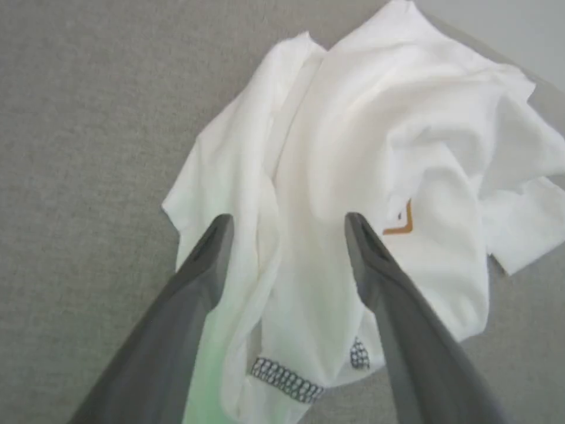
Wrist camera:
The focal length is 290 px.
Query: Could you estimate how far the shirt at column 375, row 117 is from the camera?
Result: 0.153 m from the camera.
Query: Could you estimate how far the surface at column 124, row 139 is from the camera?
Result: 0.142 m from the camera.
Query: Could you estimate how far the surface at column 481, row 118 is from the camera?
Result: 0.160 m from the camera.
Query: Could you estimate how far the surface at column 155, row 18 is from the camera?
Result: 0.170 m from the camera.
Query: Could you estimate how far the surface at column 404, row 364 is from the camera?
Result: 0.062 m from the camera.
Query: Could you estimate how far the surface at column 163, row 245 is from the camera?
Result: 0.137 m from the camera.
